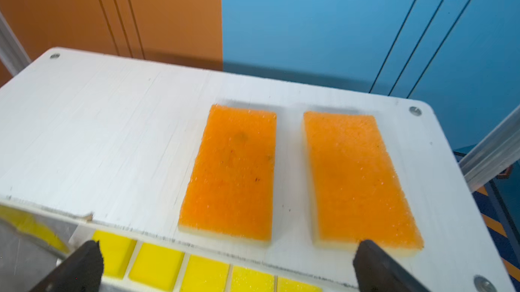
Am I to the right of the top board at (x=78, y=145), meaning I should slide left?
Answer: Yes
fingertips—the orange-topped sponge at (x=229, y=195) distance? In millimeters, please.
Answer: 100
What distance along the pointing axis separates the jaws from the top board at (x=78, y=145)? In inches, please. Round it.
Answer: 6
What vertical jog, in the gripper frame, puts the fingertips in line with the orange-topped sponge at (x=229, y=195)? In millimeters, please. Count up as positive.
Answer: -55
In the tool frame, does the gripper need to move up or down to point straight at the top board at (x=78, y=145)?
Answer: down
